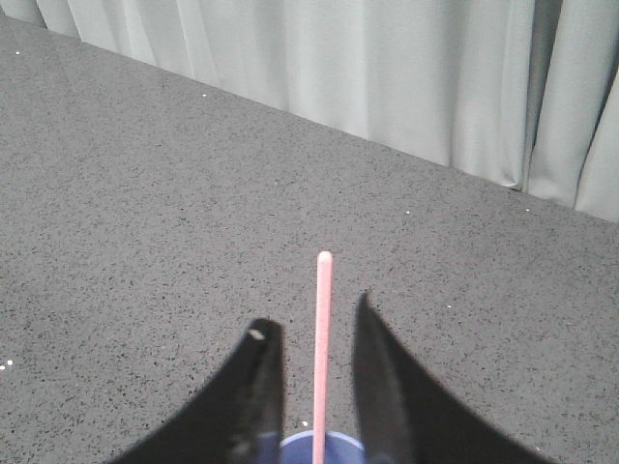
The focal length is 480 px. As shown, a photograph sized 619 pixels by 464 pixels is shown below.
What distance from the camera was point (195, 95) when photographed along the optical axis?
74.6 cm

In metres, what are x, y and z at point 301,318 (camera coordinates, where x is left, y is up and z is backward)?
(0.005, -0.092, -0.448)

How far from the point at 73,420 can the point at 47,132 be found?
0.448 meters

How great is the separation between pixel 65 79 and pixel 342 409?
70.3 cm

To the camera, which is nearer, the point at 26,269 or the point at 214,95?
the point at 26,269

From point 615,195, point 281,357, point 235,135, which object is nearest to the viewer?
point 281,357

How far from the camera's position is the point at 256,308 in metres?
0.457

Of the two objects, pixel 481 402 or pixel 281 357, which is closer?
pixel 281 357

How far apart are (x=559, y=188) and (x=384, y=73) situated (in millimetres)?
238

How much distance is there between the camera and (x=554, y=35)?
0.447 metres

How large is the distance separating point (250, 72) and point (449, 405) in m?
0.675

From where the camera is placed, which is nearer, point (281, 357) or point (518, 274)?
point (281, 357)

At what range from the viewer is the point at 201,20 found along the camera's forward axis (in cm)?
68.2

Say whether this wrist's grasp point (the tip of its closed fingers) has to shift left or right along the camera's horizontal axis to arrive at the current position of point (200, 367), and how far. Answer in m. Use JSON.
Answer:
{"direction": "left", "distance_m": 0.094}

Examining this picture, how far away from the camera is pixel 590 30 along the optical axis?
419mm

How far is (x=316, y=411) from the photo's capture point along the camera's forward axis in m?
0.258

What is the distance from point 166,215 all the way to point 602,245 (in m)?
0.476

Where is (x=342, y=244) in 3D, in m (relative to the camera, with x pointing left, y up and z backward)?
(-0.040, -0.025, -0.514)

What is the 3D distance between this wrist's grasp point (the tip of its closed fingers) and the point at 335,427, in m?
0.290

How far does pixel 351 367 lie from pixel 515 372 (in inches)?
5.39

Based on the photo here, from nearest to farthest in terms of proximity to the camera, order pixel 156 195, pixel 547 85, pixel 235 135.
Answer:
pixel 547 85 → pixel 156 195 → pixel 235 135

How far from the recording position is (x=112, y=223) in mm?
545

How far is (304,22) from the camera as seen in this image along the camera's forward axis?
0.604 m

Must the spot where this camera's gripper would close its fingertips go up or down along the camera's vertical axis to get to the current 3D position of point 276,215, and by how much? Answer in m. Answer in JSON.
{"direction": "up", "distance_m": 0.039}

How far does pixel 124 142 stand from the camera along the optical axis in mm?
660

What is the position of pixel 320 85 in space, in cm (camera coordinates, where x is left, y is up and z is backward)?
(-1.9, 18.3, -64.6)

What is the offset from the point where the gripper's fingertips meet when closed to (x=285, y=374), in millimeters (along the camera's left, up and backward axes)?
(20, -100, -292)
